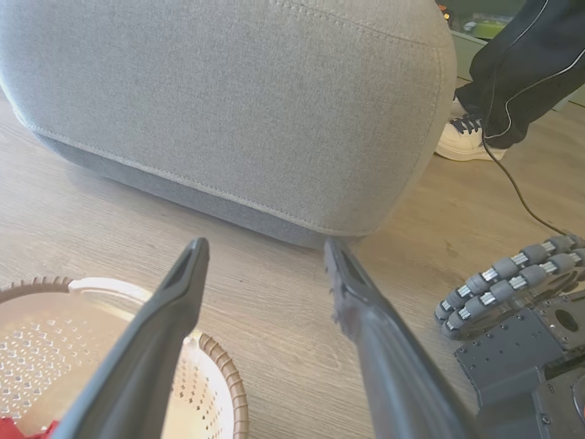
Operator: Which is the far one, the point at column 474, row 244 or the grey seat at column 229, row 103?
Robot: the point at column 474, row 244
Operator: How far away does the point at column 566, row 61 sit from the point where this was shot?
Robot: 65.7 cm
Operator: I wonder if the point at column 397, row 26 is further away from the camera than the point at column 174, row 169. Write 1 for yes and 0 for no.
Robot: 0
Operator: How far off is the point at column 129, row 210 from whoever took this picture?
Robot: 48.2 cm
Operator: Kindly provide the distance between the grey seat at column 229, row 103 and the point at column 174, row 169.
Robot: 13.5 cm
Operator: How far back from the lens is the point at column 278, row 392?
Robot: 36.3 cm
